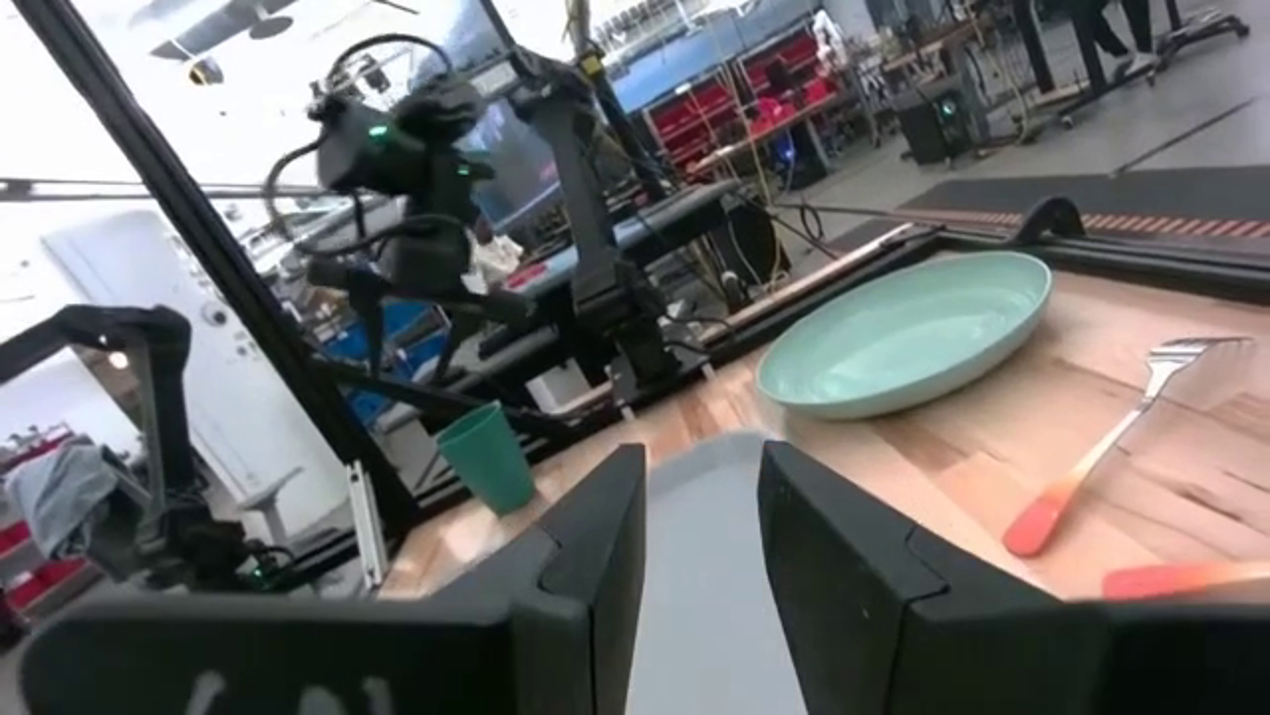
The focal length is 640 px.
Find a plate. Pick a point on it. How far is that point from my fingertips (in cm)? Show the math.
Where the fingertips would meet: at (704, 470), depth: about 10.9 cm
Plate: at (909, 336), depth: about 61.9 cm
Ahead = object depth - fingertip depth = 61.9 - 10.9 = 51.0 cm
Right of the fingertips: about 24.8 cm
Down from the fingertips: about -4.2 cm
Straight-line distance = sqrt(ahead^2 + right^2 + down^2) = sqrt(51.0^2 + 24.8^2 + (-4.2)^2) = 56.9 cm
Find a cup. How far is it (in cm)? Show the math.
Pixel: (479, 443)
Edges: (463, 417), (513, 509)
Span in pixels = sqrt((513 - 463)^2 + (509 - 417)^2) = 105 px
Actual span: about 12.3 cm
Depth = focal length * actual span / span in pixels = 640 * 12.3 / 105 = 75.0 cm
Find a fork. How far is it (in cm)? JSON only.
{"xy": [1034, 527], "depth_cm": 32.4}
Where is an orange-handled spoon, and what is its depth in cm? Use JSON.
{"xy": [1205, 574], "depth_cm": 25.9}
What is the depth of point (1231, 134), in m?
3.298
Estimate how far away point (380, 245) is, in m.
0.531
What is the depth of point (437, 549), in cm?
74.3
